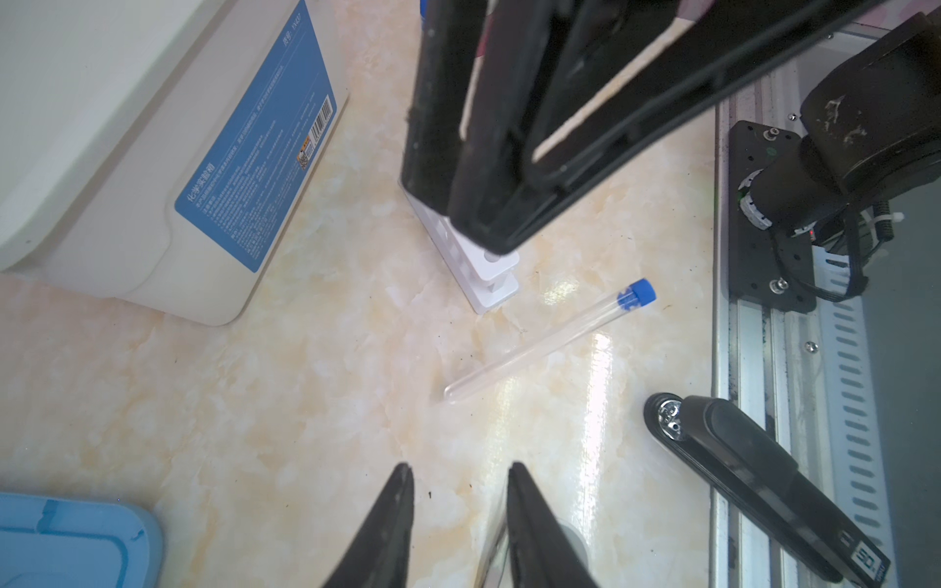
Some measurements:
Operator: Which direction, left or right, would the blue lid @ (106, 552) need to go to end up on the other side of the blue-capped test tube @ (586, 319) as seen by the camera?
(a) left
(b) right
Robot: (b)
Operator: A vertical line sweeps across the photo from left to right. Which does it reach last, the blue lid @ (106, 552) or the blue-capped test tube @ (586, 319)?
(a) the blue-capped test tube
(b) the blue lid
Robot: (a)
